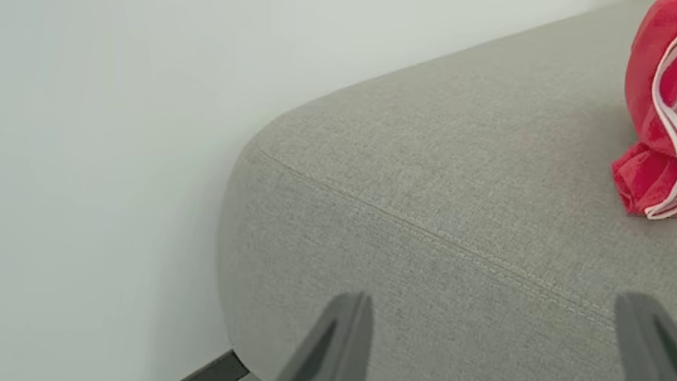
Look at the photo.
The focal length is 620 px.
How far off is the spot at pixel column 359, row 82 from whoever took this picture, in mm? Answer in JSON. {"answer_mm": 699}
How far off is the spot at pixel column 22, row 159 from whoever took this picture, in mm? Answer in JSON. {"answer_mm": 501}
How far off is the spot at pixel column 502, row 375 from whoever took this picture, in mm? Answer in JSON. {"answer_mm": 375}
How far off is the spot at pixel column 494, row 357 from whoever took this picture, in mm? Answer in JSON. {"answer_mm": 378}
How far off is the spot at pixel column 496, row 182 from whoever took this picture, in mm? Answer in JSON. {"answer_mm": 424}
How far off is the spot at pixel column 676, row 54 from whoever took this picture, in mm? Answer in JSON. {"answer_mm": 335}
